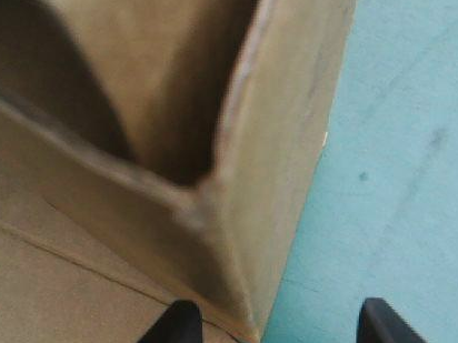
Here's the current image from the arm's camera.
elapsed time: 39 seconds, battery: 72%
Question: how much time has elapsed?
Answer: 39 seconds have elapsed.

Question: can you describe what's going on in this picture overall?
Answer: it's a close-up of the corner of an open brown cardboard box, with the nearest part a bit blurry. the box is next to a teal surface with some faint dark marks on it. two dark gripper fingertips poke in at the bottom edge.

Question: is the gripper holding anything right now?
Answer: it doesn't look like it's holding anything, its dark fingertips are spread apart at the bottom of the view.

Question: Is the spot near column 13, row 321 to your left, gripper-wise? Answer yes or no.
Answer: yes

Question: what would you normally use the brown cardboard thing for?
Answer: storing or shipping stuff

